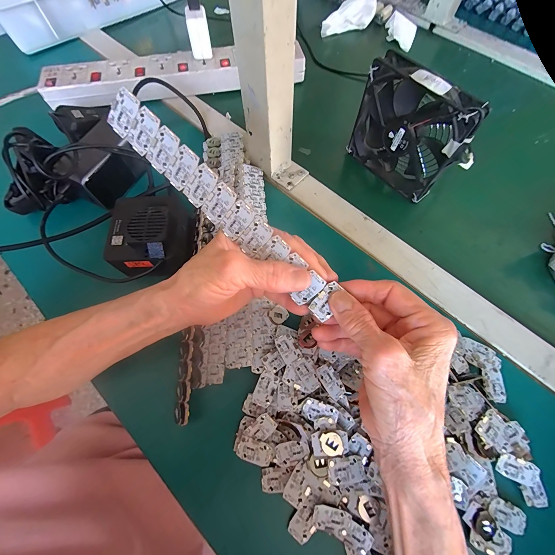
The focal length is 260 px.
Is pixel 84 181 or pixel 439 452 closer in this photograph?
pixel 439 452

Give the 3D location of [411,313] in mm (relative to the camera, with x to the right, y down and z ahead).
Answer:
(90, 24, 178)

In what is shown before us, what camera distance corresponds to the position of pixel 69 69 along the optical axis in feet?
1.282

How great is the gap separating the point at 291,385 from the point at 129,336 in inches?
5.68

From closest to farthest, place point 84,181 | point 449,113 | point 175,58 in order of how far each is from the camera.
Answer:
point 449,113, point 84,181, point 175,58

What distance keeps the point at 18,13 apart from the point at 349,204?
1.991ft

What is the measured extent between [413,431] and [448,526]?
0.167 ft

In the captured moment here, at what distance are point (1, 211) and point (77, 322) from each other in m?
0.448

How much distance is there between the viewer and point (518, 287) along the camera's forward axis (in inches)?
11.79

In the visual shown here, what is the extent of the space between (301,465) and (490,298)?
0.263 m

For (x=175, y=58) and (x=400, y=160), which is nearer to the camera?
(x=400, y=160)

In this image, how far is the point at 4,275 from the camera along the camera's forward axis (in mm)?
1244

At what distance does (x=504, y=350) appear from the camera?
265 millimetres

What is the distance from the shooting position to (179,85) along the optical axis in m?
0.402

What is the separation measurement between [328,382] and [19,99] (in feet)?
1.909

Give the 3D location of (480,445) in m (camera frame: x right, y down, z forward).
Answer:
(0.171, 0.141, 0.222)

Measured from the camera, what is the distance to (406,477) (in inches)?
5.92

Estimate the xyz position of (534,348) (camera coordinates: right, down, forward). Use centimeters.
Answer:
(25.8, 7.1, 26.6)

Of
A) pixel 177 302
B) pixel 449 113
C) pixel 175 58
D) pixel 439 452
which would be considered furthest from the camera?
pixel 175 58

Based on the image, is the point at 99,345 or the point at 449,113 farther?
the point at 449,113

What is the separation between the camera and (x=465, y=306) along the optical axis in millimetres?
281

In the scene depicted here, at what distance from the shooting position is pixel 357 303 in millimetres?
188

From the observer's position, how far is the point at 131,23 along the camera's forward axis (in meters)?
0.530
